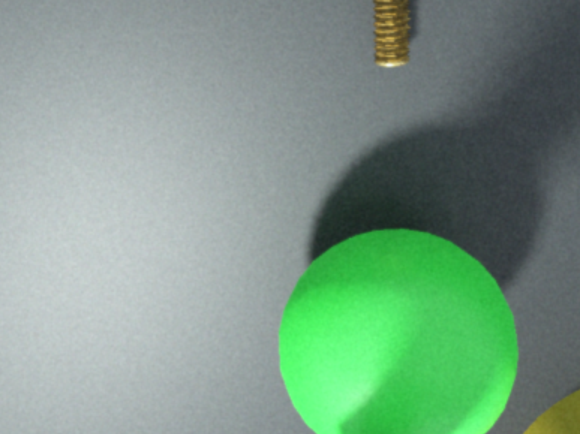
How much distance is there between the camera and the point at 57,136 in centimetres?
13.3

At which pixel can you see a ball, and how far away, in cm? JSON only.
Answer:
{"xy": [397, 347], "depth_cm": 11.0}

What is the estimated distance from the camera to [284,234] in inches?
5.61

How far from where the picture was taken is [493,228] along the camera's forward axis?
0.14 meters

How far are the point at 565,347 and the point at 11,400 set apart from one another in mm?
115

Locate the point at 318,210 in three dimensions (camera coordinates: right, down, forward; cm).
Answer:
(0.5, -0.1, 14.0)

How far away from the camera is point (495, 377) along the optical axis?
0.12m

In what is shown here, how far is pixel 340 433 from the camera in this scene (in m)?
0.12

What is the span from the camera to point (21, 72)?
0.418ft

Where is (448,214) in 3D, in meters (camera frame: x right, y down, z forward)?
(0.030, 0.000, 0.142)

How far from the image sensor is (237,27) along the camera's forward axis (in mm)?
126

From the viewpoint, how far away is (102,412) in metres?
0.16
